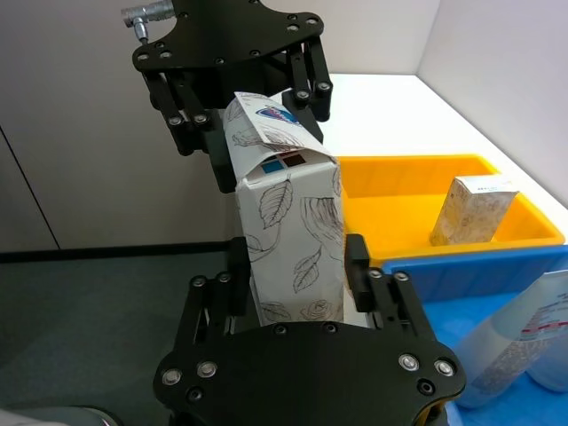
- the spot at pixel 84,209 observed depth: 43.3 in.
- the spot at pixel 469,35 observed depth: 28.4 in.
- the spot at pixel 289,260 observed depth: 4.7 in.
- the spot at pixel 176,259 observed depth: 48.0 in.
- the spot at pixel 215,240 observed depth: 49.4 in.
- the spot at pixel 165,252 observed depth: 49.1 in.
